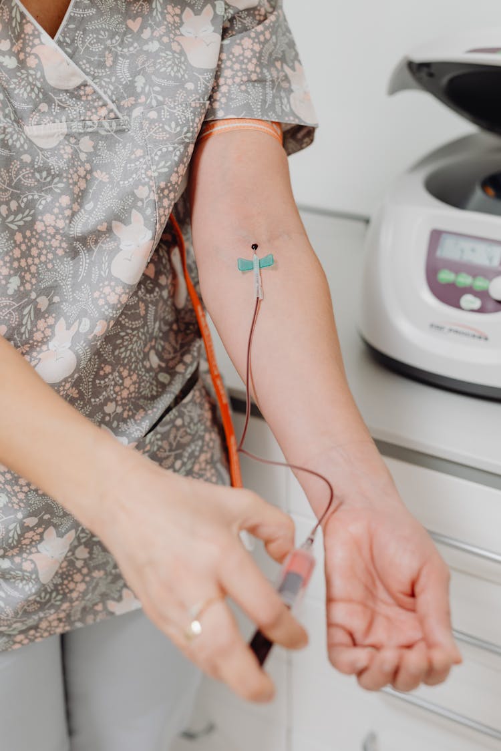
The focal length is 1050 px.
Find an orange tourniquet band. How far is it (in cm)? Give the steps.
Position in the image: (211, 365)
Edge pixels: (170, 214), (240, 486)
Span in the image = √((240 - 170)² + (486 - 214)²) = 281 px
Physical span ≈ 22.5 cm
Depth = focal length × physical span / span in the image = 1050 × 22.5 / 281 = 84.1 cm
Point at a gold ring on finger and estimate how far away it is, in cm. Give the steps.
Position in the image: (197, 615)
Edge pixels: (186, 637), (218, 595)
Span in the image = √((218 - 186)² + (637 - 595)²) = 53 px
Physical span ≈ 2.6 cm
Depth = focal length × physical span / span in the image = 1050 × 2.6 / 53 = 51.5 cm
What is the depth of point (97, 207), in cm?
70.2
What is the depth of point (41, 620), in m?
0.784
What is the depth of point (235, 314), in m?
0.737
